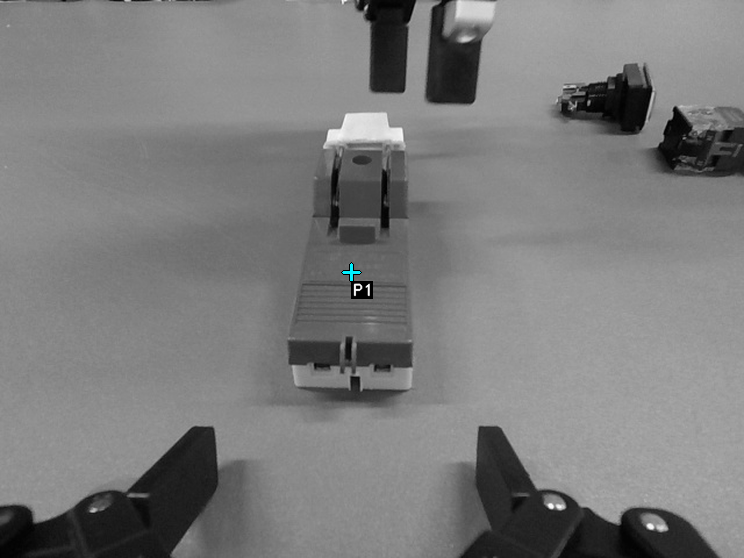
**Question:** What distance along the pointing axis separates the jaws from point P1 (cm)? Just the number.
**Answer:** 1.5

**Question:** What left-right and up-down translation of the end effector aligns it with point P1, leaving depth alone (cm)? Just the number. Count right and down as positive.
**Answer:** (0.1, -6.6)

